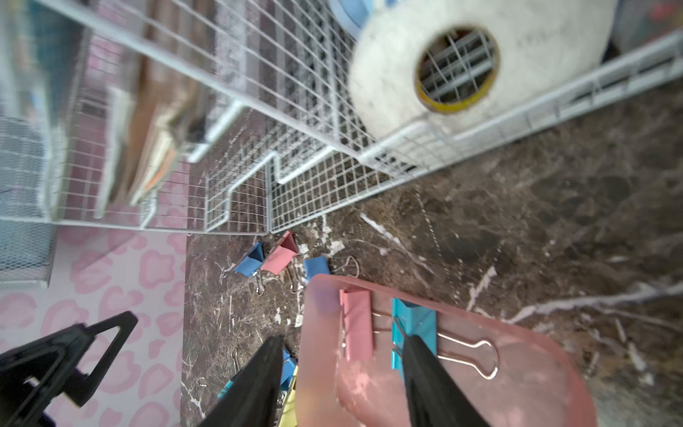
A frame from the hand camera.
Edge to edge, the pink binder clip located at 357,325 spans 2.5 centimeters.
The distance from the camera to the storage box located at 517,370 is 14.3 centimeters.
